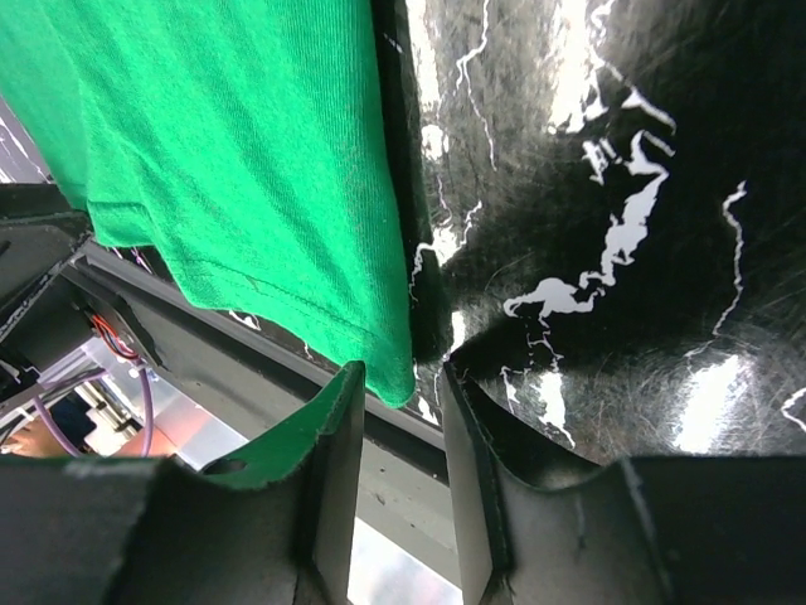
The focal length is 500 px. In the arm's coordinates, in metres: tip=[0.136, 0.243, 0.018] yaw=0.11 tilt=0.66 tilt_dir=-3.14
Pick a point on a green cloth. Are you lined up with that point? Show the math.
Green cloth: at (210, 126)
Going straight down, the gripper lands at: (402, 372)
Error right in the picture: about -0.065 m
Error up in the picture: about 0.059 m
Picture right, in the arm's axes = (cos(yaw), sin(yaw)) = (cos(0.11), sin(0.11)) = (0.994, 0.110)
Picture up, in the arm's axes = (-sin(yaw), cos(yaw)) = (-0.110, 0.994)
Move = error right * picture right + error up * picture up = -0.065 * (0.994, 0.110) + 0.059 * (-0.110, 0.994) = (-0.071, 0.051) m
Target = tip + move = (0.136, 0.243) + (-0.071, 0.051) = (0.065, 0.294) m
Length of the move = sqrt((-0.071)^2 + 0.051^2) = 0.087 m
Lined up (within 0.02 m)? 0.087 >= 0.02, so no
